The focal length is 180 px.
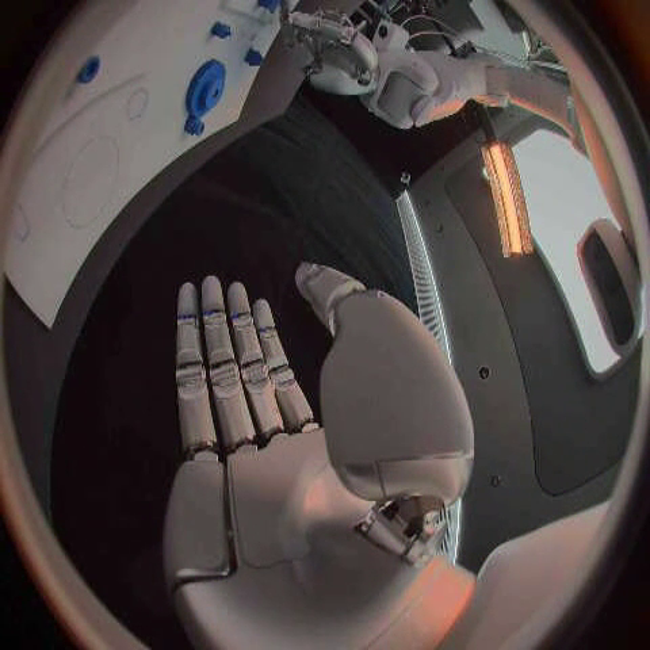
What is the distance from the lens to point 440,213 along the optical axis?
1.980 m

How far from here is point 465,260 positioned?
1.577 m

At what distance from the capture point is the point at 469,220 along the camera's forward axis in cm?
158.0
